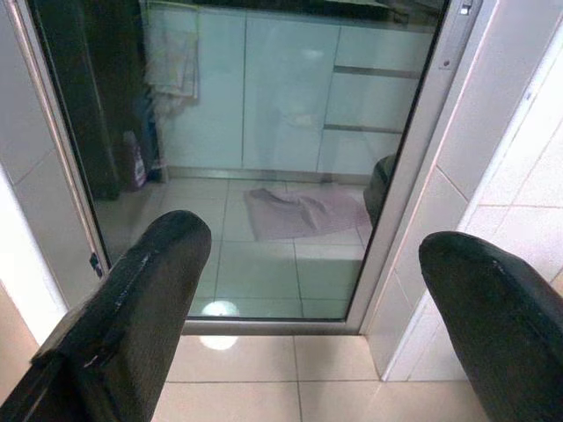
Guess how far point column 0, row 143 is from the lens. Measure in cm.

45.4

What's the distance to point column 432, row 84 from the camera position, in cm?

58.2

Work out how far point column 366, row 371 is from the camera's viewpoint. Measure in cm.

87.1

which one is more distant point column 325, row 349 or point column 511, row 242

point column 325, row 349

Quick one: depth of point column 478, row 99, in cm?

53.4

depth from camera for point column 213, row 342
Measure in cm.

91.5

